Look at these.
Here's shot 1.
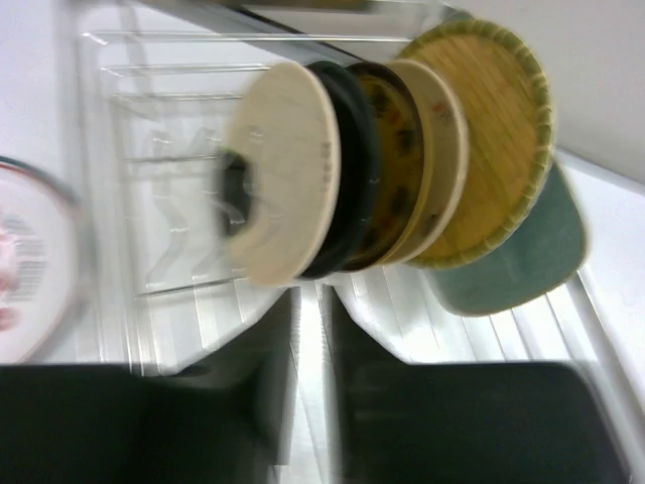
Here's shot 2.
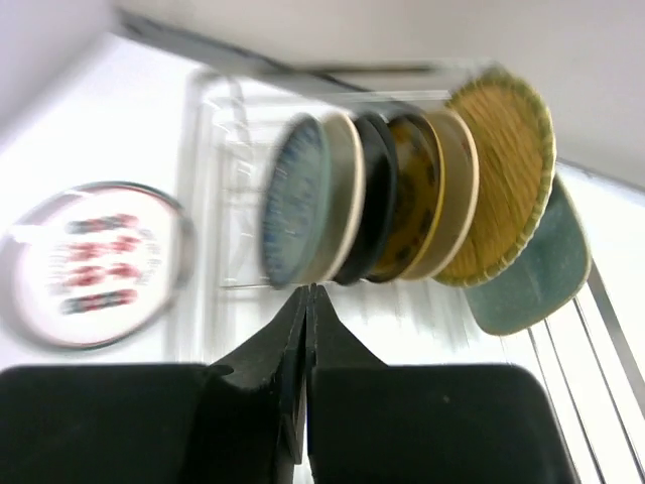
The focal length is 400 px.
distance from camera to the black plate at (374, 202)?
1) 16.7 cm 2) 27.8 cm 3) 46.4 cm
2
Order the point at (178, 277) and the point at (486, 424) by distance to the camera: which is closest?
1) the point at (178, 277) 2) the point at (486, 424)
2
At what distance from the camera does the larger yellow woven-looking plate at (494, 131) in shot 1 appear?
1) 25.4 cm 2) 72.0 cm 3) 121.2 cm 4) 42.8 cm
1
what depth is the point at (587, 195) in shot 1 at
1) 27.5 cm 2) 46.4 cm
2
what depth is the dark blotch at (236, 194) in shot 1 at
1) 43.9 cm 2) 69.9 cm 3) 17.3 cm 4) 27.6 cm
4
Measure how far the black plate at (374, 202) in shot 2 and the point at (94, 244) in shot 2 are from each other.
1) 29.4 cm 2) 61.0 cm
1
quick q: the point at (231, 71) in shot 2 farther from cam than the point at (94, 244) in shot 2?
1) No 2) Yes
2
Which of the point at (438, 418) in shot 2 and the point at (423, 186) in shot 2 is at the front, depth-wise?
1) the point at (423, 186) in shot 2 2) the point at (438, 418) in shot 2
2
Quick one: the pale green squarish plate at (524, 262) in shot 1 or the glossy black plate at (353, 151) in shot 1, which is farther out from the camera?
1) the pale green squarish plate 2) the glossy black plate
1
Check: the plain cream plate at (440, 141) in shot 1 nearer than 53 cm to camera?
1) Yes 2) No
1
